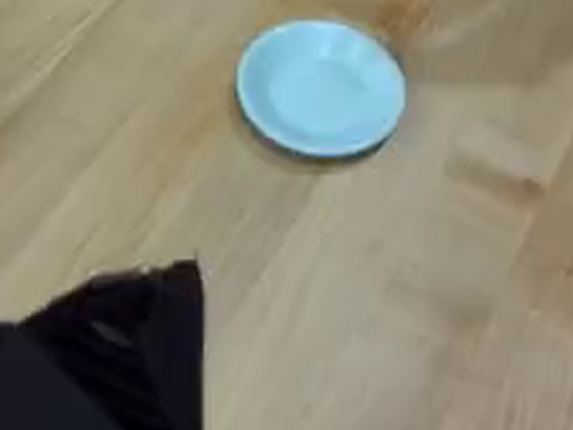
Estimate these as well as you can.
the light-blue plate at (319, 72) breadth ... 0.078 metres.
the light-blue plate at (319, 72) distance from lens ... 0.447 metres.
